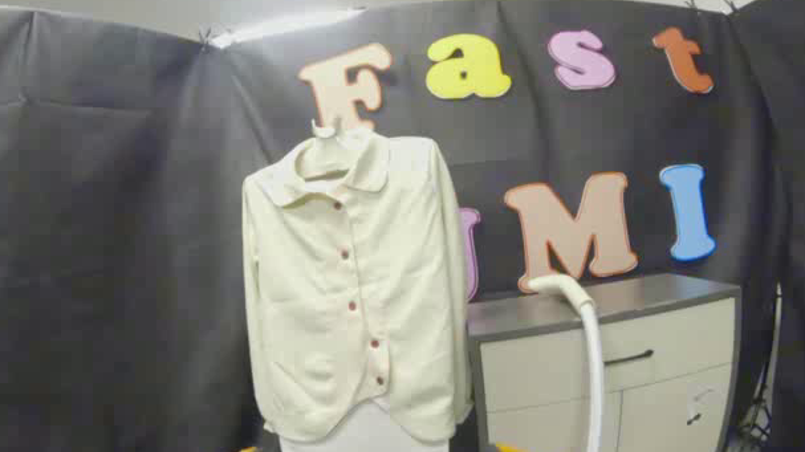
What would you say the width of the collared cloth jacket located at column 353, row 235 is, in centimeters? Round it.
Something like 42 cm.
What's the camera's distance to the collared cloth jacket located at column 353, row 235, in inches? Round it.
Maybe 30 in.
